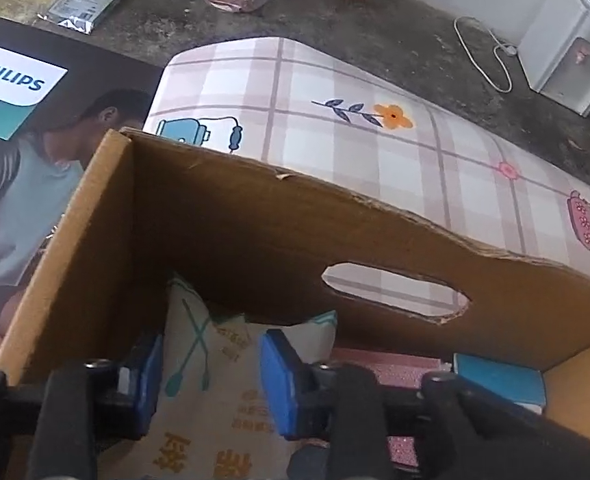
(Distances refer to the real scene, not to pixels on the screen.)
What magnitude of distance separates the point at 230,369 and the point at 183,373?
0.020 meters

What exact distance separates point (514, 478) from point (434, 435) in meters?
0.021

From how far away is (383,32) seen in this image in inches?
57.30

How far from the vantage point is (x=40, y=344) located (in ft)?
0.445

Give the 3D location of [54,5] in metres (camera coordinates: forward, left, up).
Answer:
(1.079, 0.583, 0.591)

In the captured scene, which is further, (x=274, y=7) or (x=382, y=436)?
(x=274, y=7)

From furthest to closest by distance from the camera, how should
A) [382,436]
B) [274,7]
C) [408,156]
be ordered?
1. [274,7]
2. [408,156]
3. [382,436]

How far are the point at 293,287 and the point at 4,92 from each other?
0.316m

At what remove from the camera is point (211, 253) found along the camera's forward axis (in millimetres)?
235

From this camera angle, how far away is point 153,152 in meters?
0.186

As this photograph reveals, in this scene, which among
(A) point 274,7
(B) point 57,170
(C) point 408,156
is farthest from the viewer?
(A) point 274,7

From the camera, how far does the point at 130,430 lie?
0.314 ft

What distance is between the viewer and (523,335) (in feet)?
0.854

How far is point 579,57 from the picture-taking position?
1.414 metres

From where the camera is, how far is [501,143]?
0.463 meters

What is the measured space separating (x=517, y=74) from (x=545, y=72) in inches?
4.18

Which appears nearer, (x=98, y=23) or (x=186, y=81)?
(x=186, y=81)

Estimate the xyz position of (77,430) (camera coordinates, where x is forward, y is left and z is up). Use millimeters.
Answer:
(72, 33, -31)

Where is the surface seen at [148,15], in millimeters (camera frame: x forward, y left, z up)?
(1188, 363, 581)

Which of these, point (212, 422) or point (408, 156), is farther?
point (408, 156)

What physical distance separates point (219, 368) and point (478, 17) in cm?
181.1

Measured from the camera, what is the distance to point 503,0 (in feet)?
5.151

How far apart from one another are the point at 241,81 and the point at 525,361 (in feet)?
1.024
